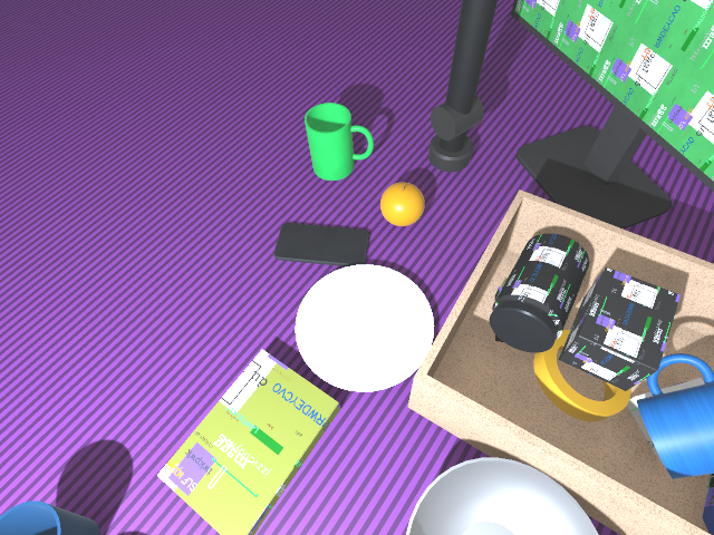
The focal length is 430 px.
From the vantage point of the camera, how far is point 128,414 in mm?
560

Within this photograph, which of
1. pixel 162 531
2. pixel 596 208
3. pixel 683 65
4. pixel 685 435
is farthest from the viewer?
pixel 596 208

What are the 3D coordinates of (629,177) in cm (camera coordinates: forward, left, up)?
(72.2, -45.9, 15.1)

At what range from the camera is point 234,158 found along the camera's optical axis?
805mm

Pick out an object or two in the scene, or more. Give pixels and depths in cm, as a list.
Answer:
- mug (682, 420): 42.1 cm
- phone (321, 244): 68.0 cm
- jar (539, 293): 48.4 cm

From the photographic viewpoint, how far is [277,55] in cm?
97.9

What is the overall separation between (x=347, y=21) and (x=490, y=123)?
1.558 ft

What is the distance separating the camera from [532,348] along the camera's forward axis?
1.661 ft

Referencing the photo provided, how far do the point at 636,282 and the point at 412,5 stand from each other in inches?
35.89

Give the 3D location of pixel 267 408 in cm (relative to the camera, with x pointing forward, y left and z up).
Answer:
(52.6, 11.0, -17.3)

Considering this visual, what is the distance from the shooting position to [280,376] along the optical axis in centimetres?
54.7

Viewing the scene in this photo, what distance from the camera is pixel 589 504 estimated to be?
446 mm

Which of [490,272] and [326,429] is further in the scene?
[490,272]

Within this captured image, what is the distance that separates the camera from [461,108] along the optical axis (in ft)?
2.174

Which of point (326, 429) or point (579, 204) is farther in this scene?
point (579, 204)

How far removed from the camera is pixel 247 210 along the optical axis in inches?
28.98

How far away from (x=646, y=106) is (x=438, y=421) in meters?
0.506

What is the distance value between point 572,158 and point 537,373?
0.430 metres
